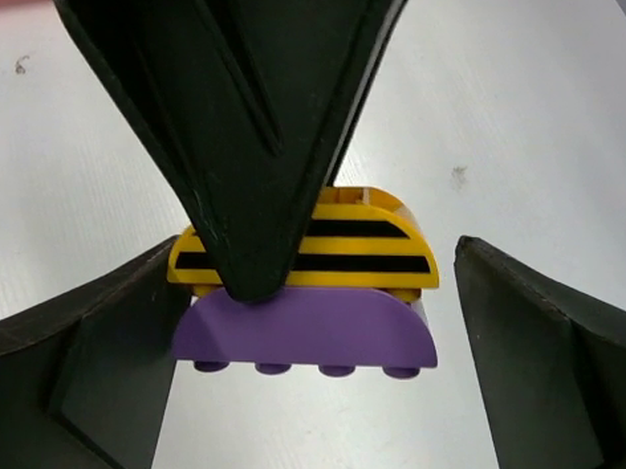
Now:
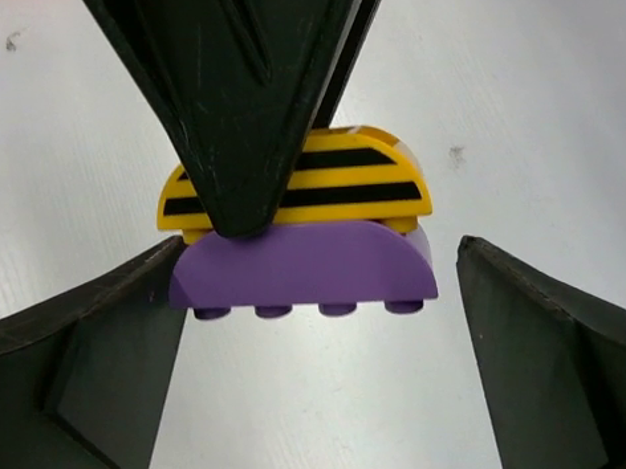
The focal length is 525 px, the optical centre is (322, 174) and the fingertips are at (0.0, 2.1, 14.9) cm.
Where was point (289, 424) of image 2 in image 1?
[294, 445]
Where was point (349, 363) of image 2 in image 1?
[354, 386]
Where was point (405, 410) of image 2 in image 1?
[409, 430]
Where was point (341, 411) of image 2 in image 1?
[346, 432]
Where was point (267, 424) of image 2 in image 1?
[271, 446]
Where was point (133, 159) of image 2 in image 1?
[139, 179]
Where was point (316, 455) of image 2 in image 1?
out of view
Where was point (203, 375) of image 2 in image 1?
[206, 398]
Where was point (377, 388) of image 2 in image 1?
[381, 409]
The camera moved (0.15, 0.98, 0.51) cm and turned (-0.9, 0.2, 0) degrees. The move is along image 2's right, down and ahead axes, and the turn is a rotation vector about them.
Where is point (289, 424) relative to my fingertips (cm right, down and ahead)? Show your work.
Match in image 1: (294, 445)
Lens distortion: small
Without the rotation = (294, 445) rotated by (0.9, -0.2, 0) degrees = (292, 435)
Parallax in y = 435 - 424 = 11 px
Pixels from centre = 435 - 174 = 261 px
Depth = (focal length * move down - pixels from centre * move ahead) / parallax = (525 * 0.98 - 261 * 0.51) / 11 = (514.5 - 133.11) / 11 = 381.39 / 11 = 34.7 cm
Right of the camera: about -2.2 cm
Down from the camera: about 16.7 cm
Offset = (right, down, depth) - fingertips = (-2.2, 16.7, 34.7) - (0.0, 2.1, 14.9) = (-2.2, 14.6, 19.8) cm
If I closed now, would that point be between the fingertips? no
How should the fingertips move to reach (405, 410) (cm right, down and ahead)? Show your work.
Match in image 1: (409, 430)
Lens distortion: small, but the point shifts too little to triangulate reliably
Depth by eye: about 35.4 cm
Right of the camera: about 5.6 cm
Down from the camera: about 16.1 cm
Offset = (right, down, depth) - fingertips = (5.6, 16.1, 35.4) - (0.0, 2.1, 14.9) = (5.6, 14.0, 20.5) cm
If I closed now, would that point be between the fingertips? no
